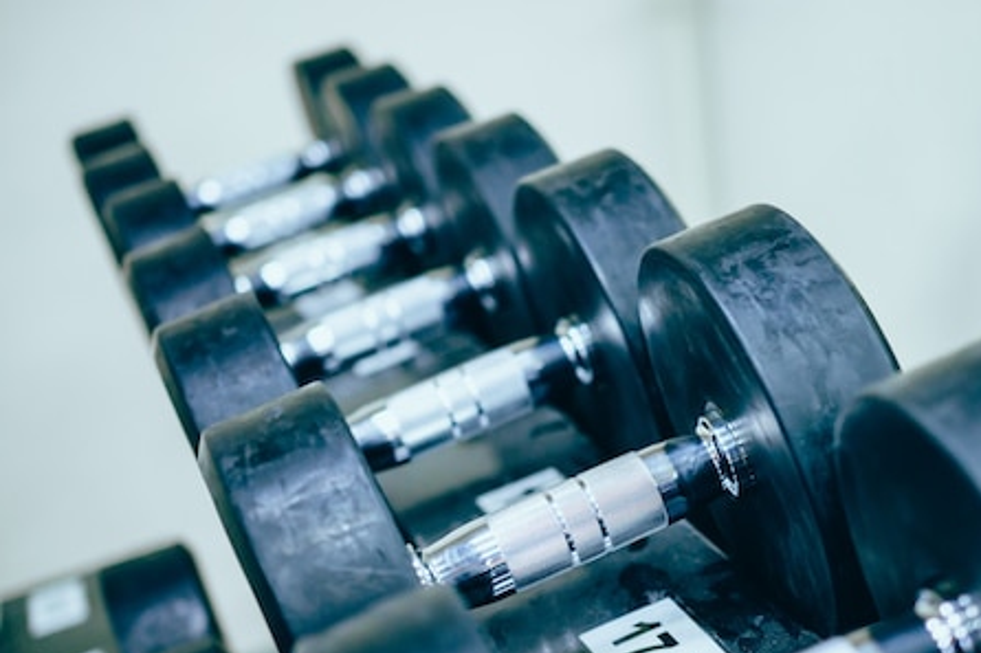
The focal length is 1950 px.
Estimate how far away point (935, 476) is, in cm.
61.8
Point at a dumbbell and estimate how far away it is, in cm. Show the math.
Position in the image: (715, 385)
Opposite edges: (240, 557), (894, 366)
Apparent size = sqrt((894 - 240)^2 + (557 - 366)^2) = 681 px
True size ≈ 24.3 cm
Distance = focal length * true size / apparent size = 1950 * 24.3 / 681 = 69.6 cm
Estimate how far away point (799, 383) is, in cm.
68.5
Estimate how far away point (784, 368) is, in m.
0.685
